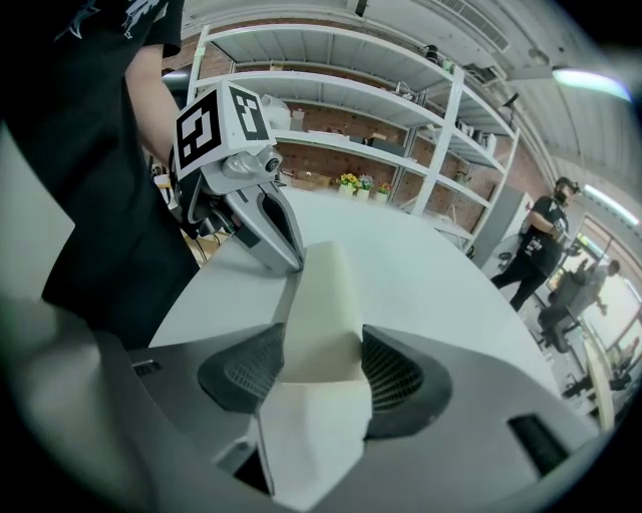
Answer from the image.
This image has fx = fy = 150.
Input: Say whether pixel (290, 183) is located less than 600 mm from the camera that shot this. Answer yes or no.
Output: no
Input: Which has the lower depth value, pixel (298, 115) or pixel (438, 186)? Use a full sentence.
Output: Of pixel (438, 186) and pixel (298, 115), the one nearer the lens is pixel (298, 115).
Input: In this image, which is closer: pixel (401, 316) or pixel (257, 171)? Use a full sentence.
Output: Weighing pixel (401, 316) against pixel (257, 171) for camera distance, the nearer is pixel (257, 171).
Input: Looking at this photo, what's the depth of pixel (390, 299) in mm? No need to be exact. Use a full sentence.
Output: Pixel (390, 299) sits 188 mm from the camera.
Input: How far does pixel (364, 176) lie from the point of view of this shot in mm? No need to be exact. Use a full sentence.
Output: Pixel (364, 176) appears at a camera distance of 1353 mm.
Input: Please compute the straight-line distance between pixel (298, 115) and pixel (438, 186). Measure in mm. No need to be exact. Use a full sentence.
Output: distance from pixel (298, 115) to pixel (438, 186) is roughly 1918 mm
